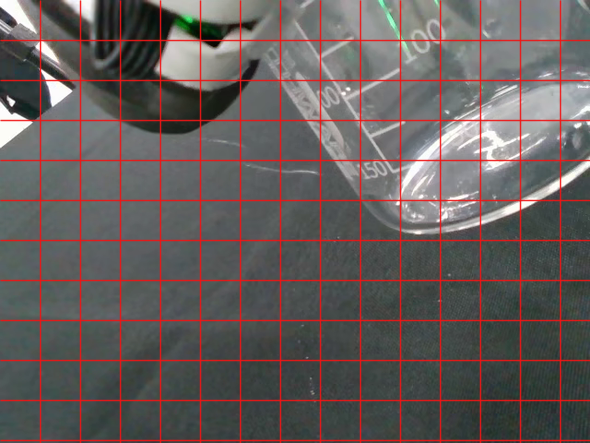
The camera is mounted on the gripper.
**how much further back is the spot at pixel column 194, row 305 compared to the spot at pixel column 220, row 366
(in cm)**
3

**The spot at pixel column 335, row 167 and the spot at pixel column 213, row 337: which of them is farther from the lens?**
spot at pixel column 335, row 167

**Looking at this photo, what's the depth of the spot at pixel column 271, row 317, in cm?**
19

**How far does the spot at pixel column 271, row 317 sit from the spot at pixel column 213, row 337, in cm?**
2

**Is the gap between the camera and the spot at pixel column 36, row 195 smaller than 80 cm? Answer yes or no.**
yes

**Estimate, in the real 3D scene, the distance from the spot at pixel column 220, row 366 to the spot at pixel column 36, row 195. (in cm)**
31

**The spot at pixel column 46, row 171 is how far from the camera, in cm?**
47

